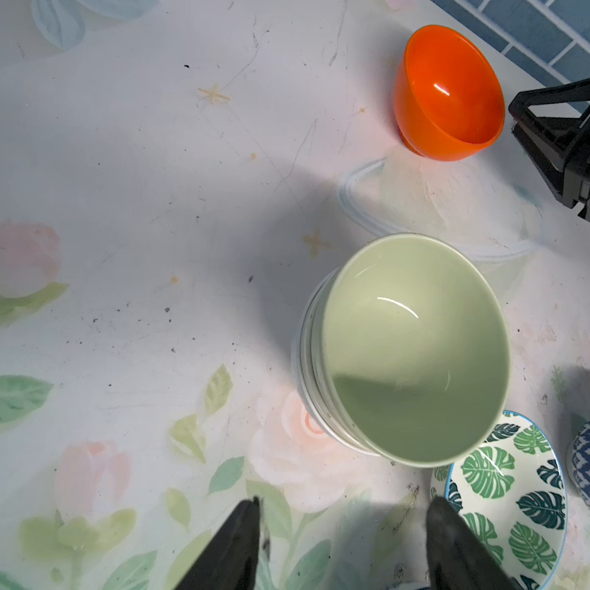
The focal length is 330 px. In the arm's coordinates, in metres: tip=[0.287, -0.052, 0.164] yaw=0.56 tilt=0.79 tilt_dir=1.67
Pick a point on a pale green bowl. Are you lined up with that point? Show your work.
Pale green bowl: at (413, 342)
Going straight down, the gripper lands at: (253, 437)
Error right in the image: about 0.095 m
Error up in the image: about 0.060 m
Image right, in the arm's axes = (cos(yaw), sin(yaw)) = (cos(0.56), sin(0.56)) = (0.847, 0.531)
Image up, in the arm's axes = (-sin(yaw), cos(yaw)) = (-0.531, 0.847)
Move = error right * image right + error up * image up = 0.095 * (0.847, 0.531) + 0.060 * (-0.531, 0.847) = (0.049, 0.101) m
New position = tip + move = (0.287, -0.052) + (0.049, 0.101) = (0.336, 0.049) m
Distance to move = sqrt(0.049^2 + 0.101^2) = 0.112 m
Lined up (within 0.02 m)? 0.112 >= 0.02, so no
